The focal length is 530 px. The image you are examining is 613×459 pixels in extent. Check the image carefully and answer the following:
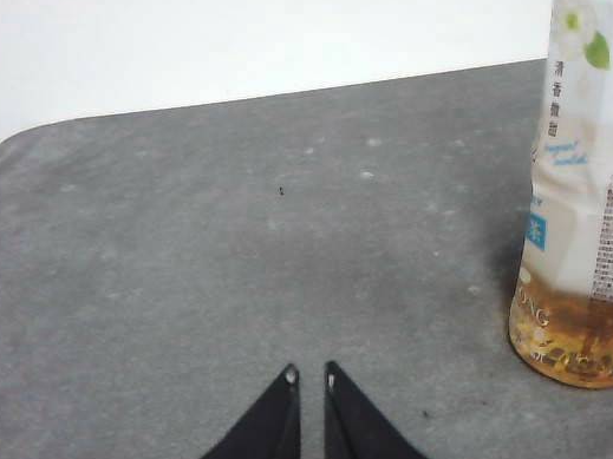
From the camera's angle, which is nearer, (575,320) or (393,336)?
(575,320)

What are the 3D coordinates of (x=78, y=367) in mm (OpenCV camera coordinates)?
(-130, 79, 306)

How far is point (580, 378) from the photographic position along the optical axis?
0.799ft

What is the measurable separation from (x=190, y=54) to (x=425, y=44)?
283mm

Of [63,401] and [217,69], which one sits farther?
[217,69]

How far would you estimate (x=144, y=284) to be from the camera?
1.207ft

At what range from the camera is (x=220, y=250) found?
0.393 m

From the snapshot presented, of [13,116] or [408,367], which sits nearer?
[408,367]

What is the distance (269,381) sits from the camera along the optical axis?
278 millimetres

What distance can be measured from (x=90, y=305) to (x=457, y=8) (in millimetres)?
527

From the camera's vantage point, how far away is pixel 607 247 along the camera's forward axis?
0.687ft

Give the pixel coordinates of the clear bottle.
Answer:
(600,190)

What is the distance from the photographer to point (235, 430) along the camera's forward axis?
0.294 feet

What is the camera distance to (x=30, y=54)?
651 millimetres

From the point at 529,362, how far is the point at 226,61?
0.526m

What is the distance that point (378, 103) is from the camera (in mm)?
620

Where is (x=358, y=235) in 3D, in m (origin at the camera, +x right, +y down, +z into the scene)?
(0.038, 0.004, 0.388)

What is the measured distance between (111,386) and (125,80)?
0.480 metres
